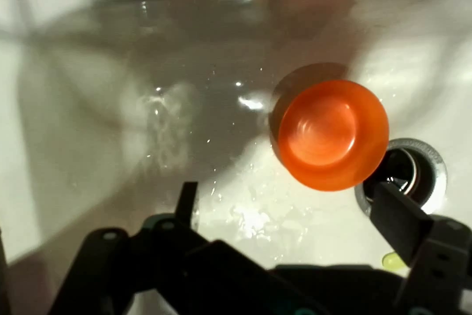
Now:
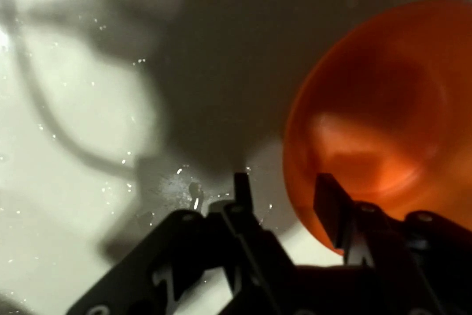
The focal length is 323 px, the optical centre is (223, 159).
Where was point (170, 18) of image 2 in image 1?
[219, 119]
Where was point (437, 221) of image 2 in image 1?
on the gripper
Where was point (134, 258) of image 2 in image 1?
on the gripper
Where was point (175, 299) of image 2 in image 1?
on the gripper
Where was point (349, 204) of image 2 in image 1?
on the gripper
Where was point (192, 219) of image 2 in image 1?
on the gripper
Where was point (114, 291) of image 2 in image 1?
on the gripper
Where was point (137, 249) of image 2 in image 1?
on the gripper
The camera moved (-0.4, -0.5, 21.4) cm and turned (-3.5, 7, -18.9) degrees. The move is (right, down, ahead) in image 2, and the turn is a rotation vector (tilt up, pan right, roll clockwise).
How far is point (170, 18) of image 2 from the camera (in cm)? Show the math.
In image 1: (219, 119)
Lens distortion: small
Corrected for the turn = (219, 119) rotated by (3.5, -7, 18.9) degrees = (196, 93)
Disparity in y = 93 - 18 = 75 px
Pixels from centre = 93 - 159 = -66 px
Depth = (focal length * move down - pixels from centre * move ahead) / disparity = (323 * (-0.5) - (-66) * 21.4) / 75 = (-161.5 - (-1412.4)) / 75 = 1250.9 / 75 = 16.7 cm
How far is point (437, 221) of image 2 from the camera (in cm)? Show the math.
In image 1: it moves with the camera, so can't triangulate
Depth: about 11.6 cm
